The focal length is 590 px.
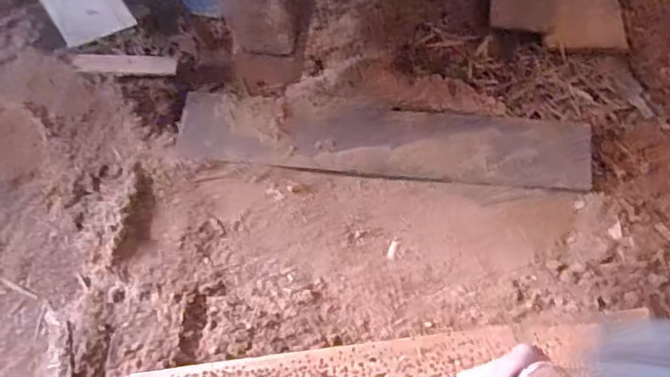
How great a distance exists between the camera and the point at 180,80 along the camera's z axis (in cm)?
75.7

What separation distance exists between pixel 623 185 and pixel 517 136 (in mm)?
141

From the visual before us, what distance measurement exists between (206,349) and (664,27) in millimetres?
721

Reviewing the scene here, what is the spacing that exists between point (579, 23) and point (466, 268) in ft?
1.274

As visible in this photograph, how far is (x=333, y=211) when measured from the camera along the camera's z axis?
0.679 metres

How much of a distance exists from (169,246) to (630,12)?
2.228 feet

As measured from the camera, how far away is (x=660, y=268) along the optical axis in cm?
64.4

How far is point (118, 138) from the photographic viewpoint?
727 millimetres

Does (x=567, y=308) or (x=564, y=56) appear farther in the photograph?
(x=564, y=56)

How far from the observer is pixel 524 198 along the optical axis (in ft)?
2.179

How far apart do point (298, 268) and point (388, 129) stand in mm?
192

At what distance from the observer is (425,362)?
549 mm

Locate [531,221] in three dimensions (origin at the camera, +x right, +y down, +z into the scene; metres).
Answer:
(0.227, 0.038, 0.658)

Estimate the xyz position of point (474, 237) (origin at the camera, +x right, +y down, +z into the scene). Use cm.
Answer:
(16.1, 5.6, 66.2)

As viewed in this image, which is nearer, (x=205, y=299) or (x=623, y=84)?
(x=205, y=299)

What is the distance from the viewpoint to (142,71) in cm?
75.2

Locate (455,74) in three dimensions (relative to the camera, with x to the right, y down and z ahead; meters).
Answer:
(0.154, -0.145, 0.736)

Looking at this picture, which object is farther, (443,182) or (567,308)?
(443,182)

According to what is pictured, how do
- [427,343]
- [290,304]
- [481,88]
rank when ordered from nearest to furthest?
[427,343] → [290,304] → [481,88]

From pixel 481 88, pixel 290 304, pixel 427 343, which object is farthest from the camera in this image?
pixel 481 88

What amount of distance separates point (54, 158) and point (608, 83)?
2.262 ft

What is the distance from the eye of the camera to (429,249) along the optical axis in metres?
0.664

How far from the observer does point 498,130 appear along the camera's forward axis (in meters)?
0.690
